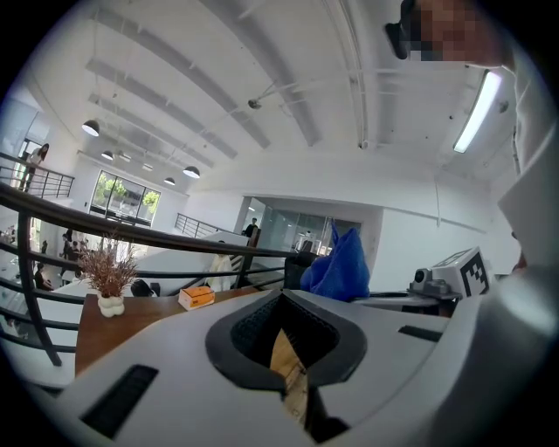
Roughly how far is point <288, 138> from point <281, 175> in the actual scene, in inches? 39.7
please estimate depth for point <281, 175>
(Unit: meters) 3.201
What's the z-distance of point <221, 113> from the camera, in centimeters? 255.2
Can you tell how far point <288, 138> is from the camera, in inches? 119.4
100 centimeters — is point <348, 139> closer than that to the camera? No
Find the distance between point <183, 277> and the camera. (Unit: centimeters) 66.9
